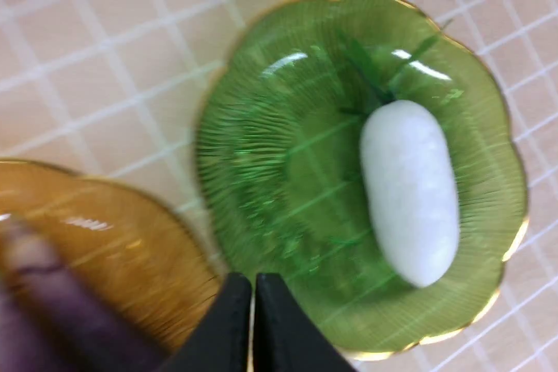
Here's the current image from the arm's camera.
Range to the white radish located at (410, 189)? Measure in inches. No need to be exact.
Around 11 inches
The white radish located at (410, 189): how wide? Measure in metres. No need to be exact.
Around 0.06 metres
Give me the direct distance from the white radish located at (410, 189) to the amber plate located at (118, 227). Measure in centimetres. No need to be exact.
Around 17 centimetres
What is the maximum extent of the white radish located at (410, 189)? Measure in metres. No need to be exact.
Around 0.12 metres
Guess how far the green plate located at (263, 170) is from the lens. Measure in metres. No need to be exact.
Around 0.30 metres
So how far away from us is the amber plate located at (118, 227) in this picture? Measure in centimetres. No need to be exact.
Around 26 centimetres
